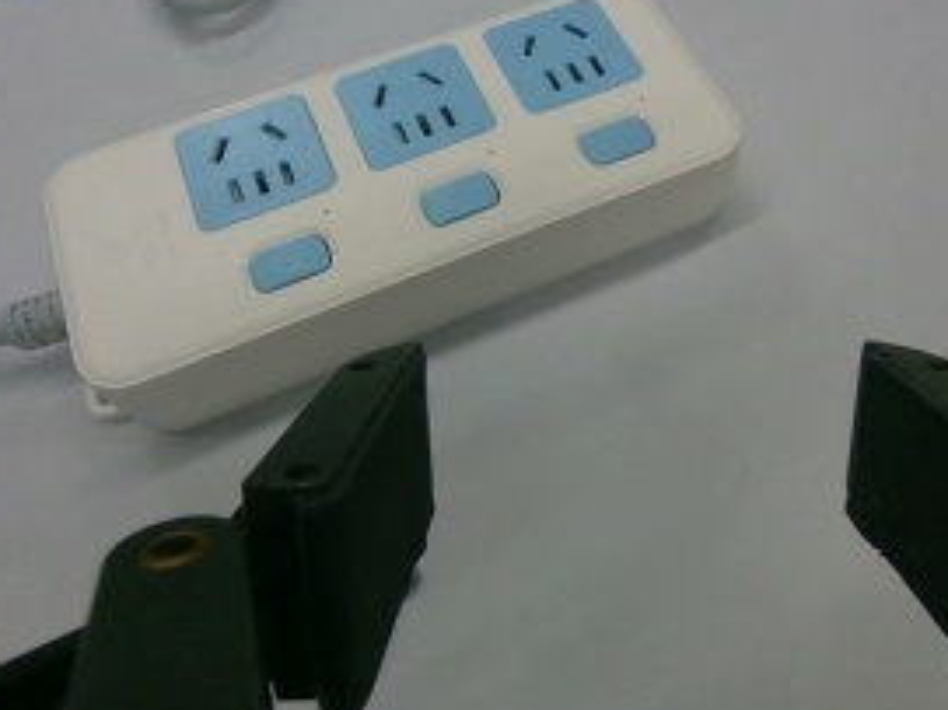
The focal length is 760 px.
Query: Tell me the width of the power strip seen at (x=295, y=229) in the real world.
[A] 7 cm
[B] 4 cm
[C] 2 cm
[D] 13 cm
Result: A
Query: How long is the power strip seen at (x=295, y=229), as best you can tell?
[A] 17 cm
[B] 8 cm
Result: A
Query: Report the depth value at the power strip seen at (x=295, y=229).
[A] 18 cm
[B] 10 cm
[C] 5 cm
[D] 33 cm
Result: A
